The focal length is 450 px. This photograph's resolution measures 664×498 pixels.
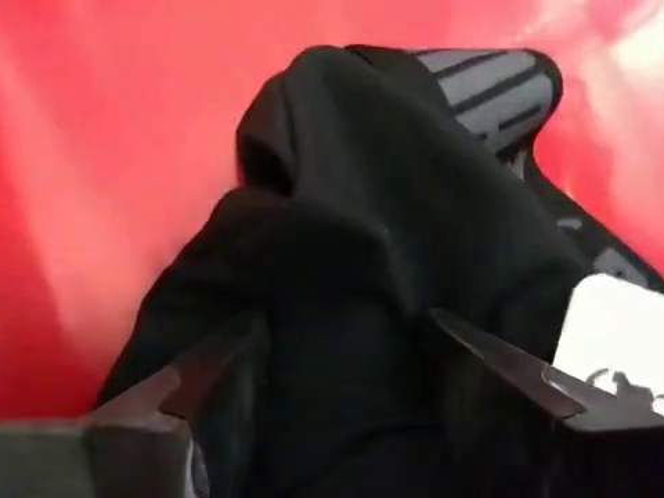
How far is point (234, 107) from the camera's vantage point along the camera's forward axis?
12.2 centimetres

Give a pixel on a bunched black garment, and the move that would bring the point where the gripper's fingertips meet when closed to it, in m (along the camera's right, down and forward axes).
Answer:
[379, 249], offset (0.008, -0.020, -0.007)

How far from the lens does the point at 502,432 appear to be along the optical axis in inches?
2.83

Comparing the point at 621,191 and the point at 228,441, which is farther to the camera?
the point at 621,191

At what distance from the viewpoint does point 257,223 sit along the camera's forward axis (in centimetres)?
10.3

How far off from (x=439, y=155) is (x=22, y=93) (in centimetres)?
10.6

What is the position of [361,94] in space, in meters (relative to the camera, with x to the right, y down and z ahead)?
(0.007, -0.037, 0.109)

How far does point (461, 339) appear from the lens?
3.41 inches

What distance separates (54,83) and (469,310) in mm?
119

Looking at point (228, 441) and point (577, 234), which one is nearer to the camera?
point (228, 441)

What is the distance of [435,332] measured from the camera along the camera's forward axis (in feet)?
0.32

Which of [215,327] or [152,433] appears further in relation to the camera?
[215,327]

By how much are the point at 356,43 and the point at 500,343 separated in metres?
0.09

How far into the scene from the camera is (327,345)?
10.4 centimetres

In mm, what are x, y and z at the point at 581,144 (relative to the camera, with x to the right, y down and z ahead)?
(78, -33, 146)

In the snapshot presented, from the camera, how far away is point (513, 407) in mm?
69

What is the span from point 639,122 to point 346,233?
0.12m

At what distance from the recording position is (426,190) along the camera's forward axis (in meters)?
0.11
